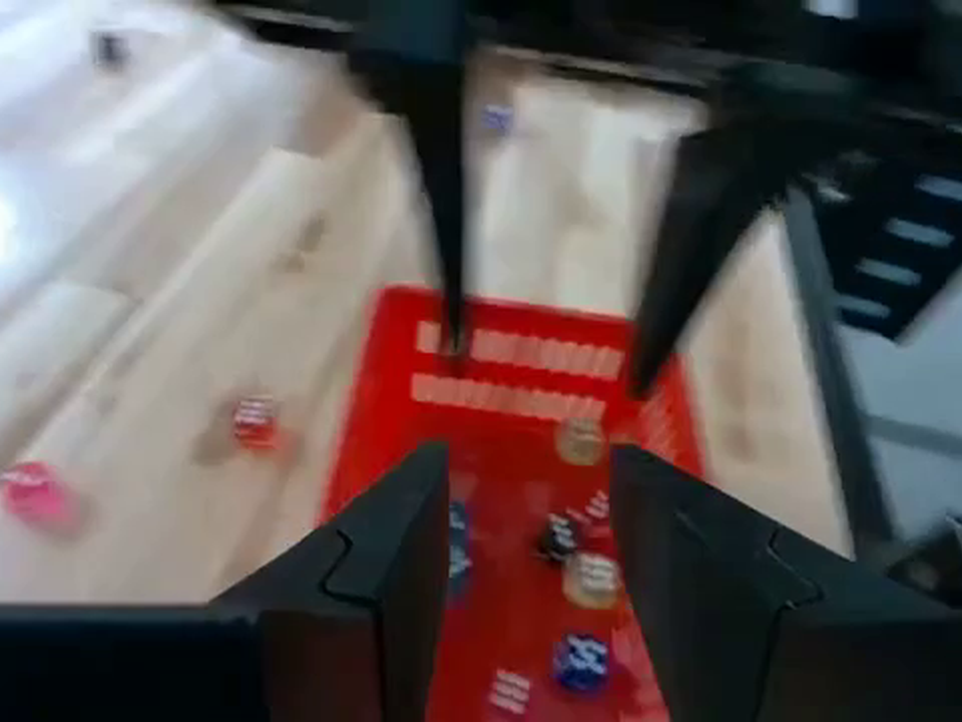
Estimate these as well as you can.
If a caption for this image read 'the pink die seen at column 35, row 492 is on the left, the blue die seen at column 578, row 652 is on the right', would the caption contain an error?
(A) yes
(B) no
(B) no

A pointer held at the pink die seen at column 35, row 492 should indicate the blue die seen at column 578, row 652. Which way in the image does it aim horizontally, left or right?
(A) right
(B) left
(A) right

